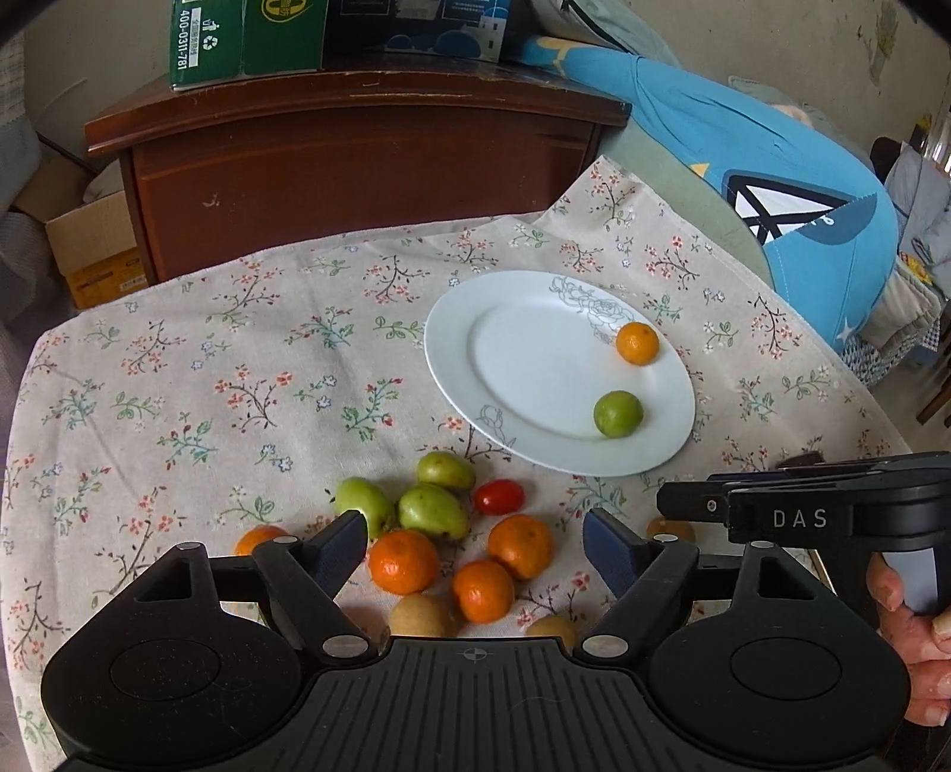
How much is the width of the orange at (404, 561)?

About 32mm

